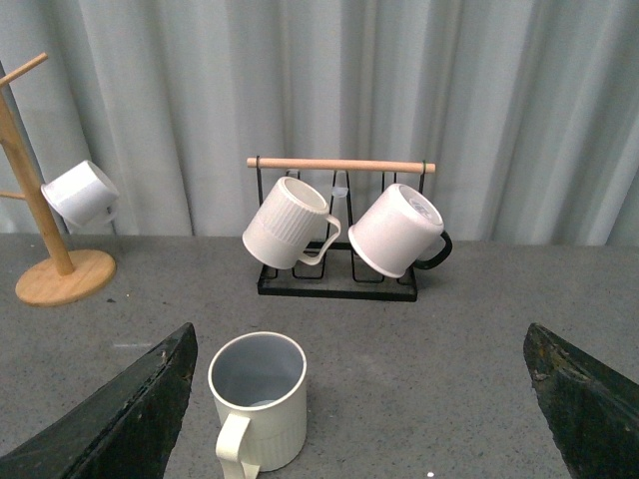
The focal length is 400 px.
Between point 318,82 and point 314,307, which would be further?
point 318,82

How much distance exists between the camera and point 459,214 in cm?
69.8

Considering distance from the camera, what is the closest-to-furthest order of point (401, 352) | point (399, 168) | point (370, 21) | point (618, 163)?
1. point (401, 352)
2. point (399, 168)
3. point (370, 21)
4. point (618, 163)

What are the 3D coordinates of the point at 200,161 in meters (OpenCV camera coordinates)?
(-0.198, -0.137, 0.654)

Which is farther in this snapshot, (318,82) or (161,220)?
(161,220)

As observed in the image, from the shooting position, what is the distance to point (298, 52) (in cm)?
57.2

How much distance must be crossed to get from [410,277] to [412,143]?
8.26 inches

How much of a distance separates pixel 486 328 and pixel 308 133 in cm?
38.8

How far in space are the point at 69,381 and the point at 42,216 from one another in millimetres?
239

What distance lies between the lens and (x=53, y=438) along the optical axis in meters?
0.06

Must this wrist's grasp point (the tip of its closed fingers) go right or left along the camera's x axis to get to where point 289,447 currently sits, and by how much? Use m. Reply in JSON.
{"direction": "left", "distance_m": 0.035}

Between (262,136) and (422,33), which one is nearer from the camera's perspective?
(422,33)

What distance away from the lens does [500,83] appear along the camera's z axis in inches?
22.52

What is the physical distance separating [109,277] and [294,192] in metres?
0.32

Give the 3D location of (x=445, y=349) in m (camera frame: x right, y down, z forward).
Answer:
(0.151, 0.127, 0.477)

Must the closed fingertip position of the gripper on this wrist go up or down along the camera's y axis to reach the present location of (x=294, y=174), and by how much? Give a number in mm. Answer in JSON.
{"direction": "up", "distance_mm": 123}

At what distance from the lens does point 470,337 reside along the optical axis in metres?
0.49

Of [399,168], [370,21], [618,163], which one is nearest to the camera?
[399,168]

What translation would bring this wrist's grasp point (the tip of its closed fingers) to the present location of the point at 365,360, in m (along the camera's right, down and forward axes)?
(0.045, 0.113, 0.362)

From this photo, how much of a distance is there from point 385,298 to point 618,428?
48.9 centimetres

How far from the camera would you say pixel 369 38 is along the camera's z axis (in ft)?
1.87

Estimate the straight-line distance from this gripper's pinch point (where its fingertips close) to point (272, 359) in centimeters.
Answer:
30.2

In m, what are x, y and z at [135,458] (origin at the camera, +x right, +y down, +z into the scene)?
(-0.034, 0.039, 0.073)

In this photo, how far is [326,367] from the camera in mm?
454

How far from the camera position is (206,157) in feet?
2.12

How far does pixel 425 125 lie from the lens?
0.61 metres

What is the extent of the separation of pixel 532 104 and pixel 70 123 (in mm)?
718
